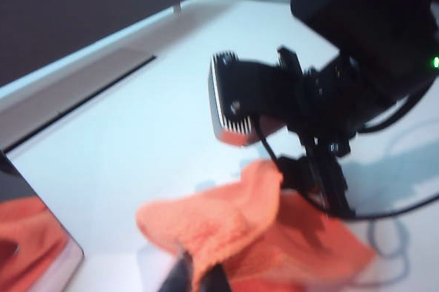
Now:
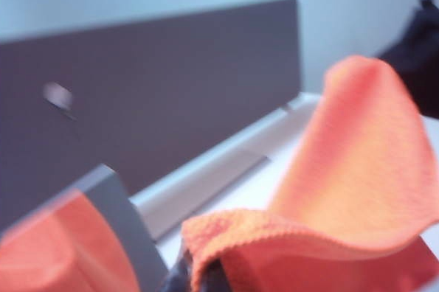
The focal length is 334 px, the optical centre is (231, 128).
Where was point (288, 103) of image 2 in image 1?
[180, 3]
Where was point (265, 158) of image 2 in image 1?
[153, 58]
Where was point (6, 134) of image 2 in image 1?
out of view
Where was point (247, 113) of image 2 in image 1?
[127, 6]
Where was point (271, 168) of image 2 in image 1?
[159, 67]
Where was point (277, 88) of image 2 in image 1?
out of view
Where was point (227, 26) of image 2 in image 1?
out of view
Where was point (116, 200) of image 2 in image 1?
out of view
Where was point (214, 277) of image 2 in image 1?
on the gripper
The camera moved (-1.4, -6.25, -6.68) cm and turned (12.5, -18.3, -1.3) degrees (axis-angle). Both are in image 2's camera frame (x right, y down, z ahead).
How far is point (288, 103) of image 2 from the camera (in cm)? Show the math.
In image 1: (180, 3)
Lens distortion: small
Without the rotation = (180, 3) rotated by (-12.5, 18.3, 1.3) degrees = (290, 81)
Disparity in y = 81 - 103 = -22 px
Pixels from centre = 81 - 128 = -47 px
Depth = (focal length * move down - pixels from centre * move ahead) / disparity = (334 * (-6.25) - (-47) * (-6.68)) / (-22) = (-2087.5 - 313.96) / (-22) = -2401.46 / (-22) = 109.2 cm
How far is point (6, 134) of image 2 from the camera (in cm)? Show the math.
In image 1: out of view, so can't triangulate
Depth: about 47.2 cm
